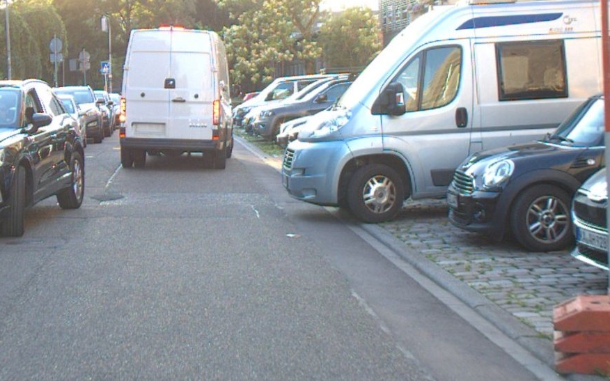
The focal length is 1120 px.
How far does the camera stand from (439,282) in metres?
9.16

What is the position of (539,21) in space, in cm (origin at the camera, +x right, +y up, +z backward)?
(272, 188, -1339)

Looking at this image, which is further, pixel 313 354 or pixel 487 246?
pixel 487 246

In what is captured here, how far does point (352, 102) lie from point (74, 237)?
3958mm

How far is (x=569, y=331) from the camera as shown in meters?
6.47

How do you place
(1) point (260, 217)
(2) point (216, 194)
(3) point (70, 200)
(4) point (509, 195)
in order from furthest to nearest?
1. (2) point (216, 194)
2. (3) point (70, 200)
3. (1) point (260, 217)
4. (4) point (509, 195)

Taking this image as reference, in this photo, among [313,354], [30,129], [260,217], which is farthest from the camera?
[260,217]

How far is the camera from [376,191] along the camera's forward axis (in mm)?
13175

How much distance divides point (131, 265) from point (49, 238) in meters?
2.11

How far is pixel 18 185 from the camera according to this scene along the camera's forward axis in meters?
11.3

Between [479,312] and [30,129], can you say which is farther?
[30,129]

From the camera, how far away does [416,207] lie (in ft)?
46.3

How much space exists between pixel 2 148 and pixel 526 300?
18.0 feet

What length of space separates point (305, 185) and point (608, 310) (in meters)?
7.22

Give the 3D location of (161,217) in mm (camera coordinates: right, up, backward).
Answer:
(-1648, -305, -12921)

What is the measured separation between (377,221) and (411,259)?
2.49 meters

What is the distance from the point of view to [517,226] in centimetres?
1098

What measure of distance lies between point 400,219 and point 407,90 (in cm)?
141

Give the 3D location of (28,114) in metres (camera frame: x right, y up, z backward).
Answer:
(-3.25, 0.84, -12.97)

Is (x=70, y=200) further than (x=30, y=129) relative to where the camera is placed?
Yes

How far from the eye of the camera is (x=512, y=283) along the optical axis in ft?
29.5

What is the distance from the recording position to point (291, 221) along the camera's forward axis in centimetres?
1290

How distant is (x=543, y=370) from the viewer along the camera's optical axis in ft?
20.9
